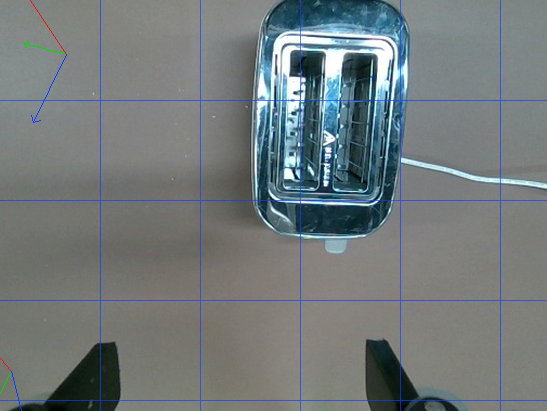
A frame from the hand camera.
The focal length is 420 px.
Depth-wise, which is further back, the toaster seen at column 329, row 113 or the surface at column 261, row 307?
The surface at column 261, row 307.
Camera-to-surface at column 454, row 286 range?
25.9 inches.
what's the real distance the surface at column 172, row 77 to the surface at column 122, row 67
2.8 inches.
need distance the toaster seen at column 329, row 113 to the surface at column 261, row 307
14.1 inches.
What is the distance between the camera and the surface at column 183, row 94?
23.2 inches.
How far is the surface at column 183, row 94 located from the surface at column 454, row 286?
19.8 inches.
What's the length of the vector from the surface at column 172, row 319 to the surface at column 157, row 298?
1.6 inches.
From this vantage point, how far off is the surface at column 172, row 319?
26.2 inches.
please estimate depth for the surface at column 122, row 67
22.8 inches.
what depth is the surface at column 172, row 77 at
23.0 inches.
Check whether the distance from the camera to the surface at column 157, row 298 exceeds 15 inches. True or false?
True.
